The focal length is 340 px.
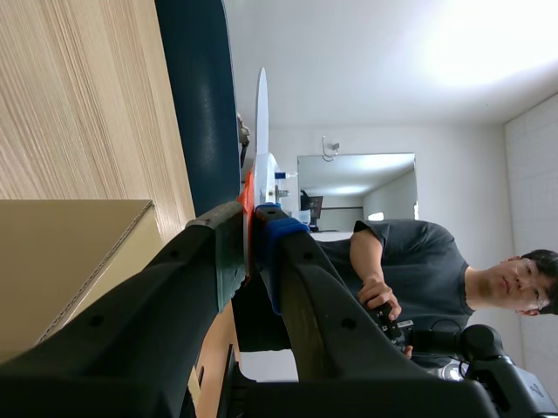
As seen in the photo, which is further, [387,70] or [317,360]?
[387,70]

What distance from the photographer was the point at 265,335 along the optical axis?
1.117 meters

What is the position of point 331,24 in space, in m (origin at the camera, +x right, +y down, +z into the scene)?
(0.199, -0.770, 1.425)

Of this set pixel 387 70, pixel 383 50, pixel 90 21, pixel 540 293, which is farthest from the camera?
pixel 387 70

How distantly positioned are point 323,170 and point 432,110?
0.904 m

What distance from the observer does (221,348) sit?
29.99 inches

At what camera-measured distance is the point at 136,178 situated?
384 millimetres

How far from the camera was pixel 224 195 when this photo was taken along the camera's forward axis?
0.635 metres

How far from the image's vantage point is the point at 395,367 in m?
0.057

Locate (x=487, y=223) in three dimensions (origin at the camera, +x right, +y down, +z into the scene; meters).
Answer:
(1.503, 0.120, 2.499)

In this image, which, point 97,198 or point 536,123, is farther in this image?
point 536,123

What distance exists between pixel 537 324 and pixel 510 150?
1.225m

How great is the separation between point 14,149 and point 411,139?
266.1 centimetres

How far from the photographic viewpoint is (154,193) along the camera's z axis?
1.417 feet

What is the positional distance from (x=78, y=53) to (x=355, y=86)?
6.172 feet

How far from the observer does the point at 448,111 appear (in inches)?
90.83

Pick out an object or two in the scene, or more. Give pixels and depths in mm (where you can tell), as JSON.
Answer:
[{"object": "paddle", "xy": [260, 123]}, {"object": "person", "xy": [419, 271], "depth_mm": 1118}]

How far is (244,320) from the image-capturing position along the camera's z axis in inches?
43.55
